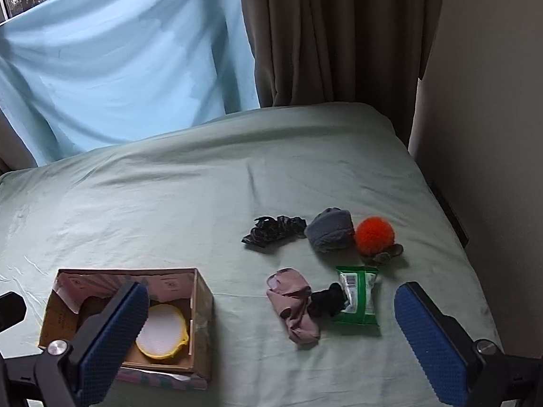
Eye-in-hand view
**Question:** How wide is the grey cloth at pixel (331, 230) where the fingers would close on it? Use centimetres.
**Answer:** Approximately 8.5 cm.

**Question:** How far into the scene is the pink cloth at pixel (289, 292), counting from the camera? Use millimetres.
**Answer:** 451 mm from the camera.

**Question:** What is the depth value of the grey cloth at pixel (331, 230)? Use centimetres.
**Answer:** Around 48.0 cm.

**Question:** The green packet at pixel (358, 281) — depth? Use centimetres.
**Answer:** 44.0 cm.

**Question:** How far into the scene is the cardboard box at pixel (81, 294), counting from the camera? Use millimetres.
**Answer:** I'd estimate 485 mm.

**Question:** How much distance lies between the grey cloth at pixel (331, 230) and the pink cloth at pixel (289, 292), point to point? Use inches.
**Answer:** I get 4.9 in.

